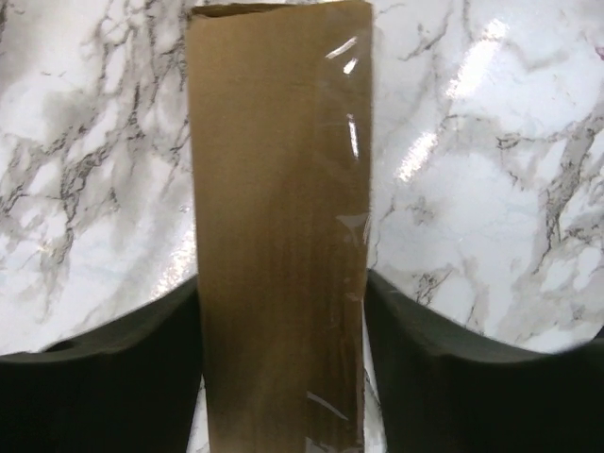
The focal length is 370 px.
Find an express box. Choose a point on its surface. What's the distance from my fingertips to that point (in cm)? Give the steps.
Where the fingertips would meet: pixel (288, 277), depth ≈ 14.9 cm
Express box: pixel (278, 237), depth ≈ 10.5 cm
Ahead = object depth - fingertip depth = 10.5 - 14.9 = -4.4 cm
Right of the fingertips ≈ -0.1 cm
Down from the fingertips ≈ -1.7 cm
Distance = √(ahead² + right² + down²) = √((-4.4)² + (-0.1)² + (-1.7)²) = 4.7 cm
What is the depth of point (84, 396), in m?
0.060
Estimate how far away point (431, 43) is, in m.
0.193
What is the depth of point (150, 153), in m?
0.193
